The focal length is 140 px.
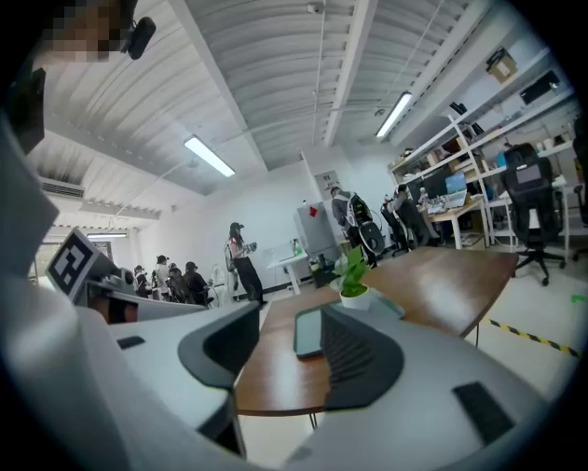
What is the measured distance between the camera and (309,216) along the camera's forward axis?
2.456 meters

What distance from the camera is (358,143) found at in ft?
10.096

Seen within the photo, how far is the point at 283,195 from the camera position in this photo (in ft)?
10.163

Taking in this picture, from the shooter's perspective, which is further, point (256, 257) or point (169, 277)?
point (256, 257)

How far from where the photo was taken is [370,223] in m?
1.855

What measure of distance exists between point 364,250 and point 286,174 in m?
2.336

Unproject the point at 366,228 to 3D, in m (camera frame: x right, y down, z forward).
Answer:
(1.016, -0.101, 1.845)

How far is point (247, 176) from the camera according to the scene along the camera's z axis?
316.8cm

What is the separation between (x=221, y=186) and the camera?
318.9cm

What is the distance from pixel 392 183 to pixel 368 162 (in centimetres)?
79.2

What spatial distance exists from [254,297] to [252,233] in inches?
54.41

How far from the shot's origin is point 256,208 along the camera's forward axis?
10.242 ft

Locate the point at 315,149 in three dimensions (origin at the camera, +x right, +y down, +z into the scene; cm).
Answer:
(49.7, -196.1, 290.2)

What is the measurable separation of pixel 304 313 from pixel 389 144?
4621 mm

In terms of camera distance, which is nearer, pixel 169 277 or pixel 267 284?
pixel 169 277

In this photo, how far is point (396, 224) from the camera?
2.363 metres

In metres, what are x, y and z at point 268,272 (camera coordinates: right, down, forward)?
(-0.563, 0.839, 3.080)

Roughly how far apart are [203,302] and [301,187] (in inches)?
118.86

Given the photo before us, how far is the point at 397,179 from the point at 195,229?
17.265 ft

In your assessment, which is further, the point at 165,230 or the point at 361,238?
the point at 165,230

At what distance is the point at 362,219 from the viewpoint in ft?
6.193
